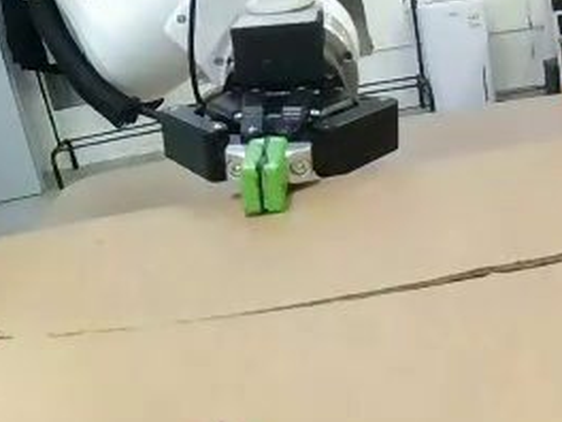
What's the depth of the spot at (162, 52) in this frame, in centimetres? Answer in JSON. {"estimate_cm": 52.5}
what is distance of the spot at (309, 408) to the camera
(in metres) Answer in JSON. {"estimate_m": 0.181}
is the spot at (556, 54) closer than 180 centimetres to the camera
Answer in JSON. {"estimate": false}
